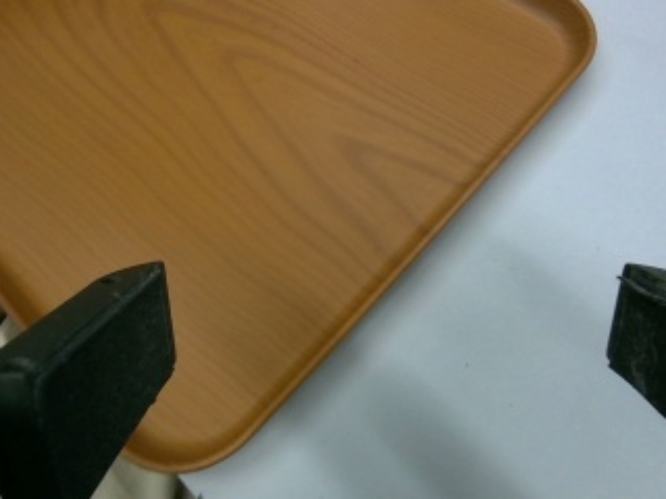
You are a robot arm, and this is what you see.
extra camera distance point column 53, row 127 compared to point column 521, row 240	45 millimeters
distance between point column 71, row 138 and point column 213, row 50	80 millimeters
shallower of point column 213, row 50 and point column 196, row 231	point column 196, row 231
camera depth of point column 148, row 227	196 millimeters
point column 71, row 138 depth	219 millimeters
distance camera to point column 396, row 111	203 millimeters
